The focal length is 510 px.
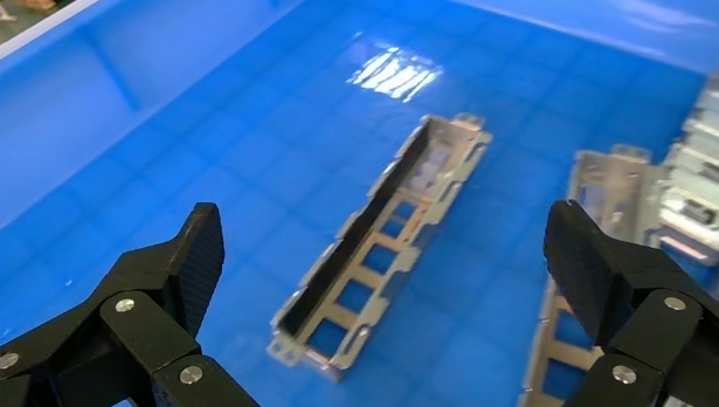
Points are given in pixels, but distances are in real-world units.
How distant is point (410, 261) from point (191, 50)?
0.194 metres

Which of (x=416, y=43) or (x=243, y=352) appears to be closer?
(x=243, y=352)

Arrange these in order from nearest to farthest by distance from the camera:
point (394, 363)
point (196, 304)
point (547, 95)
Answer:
point (196, 304) < point (394, 363) < point (547, 95)

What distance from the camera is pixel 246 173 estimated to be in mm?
265

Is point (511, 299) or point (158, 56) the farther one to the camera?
point (158, 56)

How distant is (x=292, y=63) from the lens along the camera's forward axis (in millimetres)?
316

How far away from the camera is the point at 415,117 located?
27.3 centimetres

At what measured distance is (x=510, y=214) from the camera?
0.750 feet

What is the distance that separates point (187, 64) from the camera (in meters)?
0.308

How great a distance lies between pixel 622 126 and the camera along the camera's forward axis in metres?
0.251

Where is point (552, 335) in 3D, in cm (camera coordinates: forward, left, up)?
(18.8, -7.1, -4.8)

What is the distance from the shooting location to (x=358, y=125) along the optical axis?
275mm

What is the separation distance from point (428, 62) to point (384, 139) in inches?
2.61

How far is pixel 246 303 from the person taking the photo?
219 millimetres

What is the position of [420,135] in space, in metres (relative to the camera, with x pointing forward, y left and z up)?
(0.241, -0.029, 0.032)

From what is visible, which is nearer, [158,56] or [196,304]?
[196,304]

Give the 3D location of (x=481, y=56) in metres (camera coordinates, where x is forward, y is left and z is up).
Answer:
(0.296, -0.071, 0.086)

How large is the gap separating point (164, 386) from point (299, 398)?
0.118 m

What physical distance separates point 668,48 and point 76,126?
0.320 meters

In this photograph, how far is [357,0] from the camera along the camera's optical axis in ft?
1.154

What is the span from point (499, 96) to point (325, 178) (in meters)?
0.105

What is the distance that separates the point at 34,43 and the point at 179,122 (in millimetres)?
82

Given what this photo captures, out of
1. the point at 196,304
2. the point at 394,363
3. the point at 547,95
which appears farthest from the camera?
the point at 547,95
